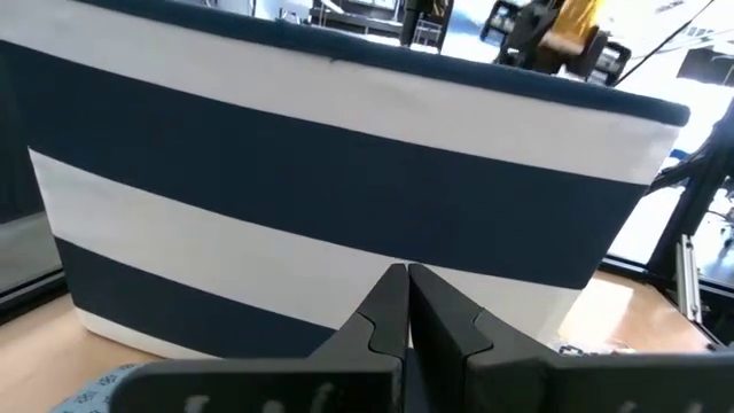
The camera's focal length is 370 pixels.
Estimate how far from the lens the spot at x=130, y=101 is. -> 7.9 in.
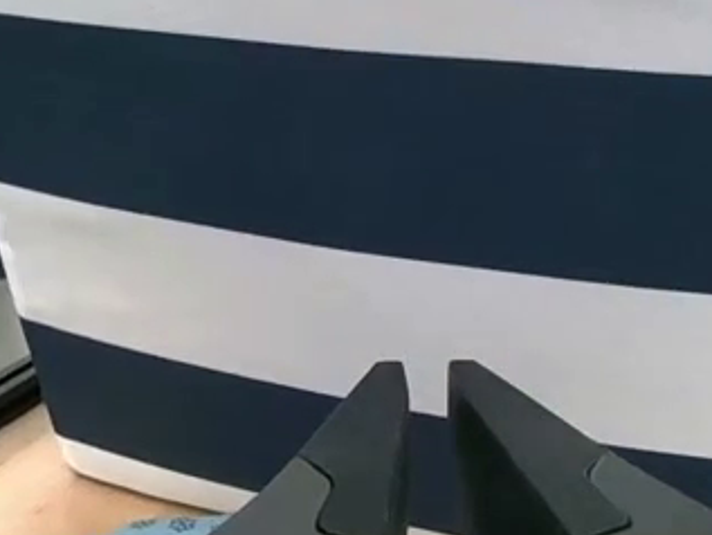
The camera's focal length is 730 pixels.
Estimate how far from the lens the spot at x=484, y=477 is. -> 3.4 in.
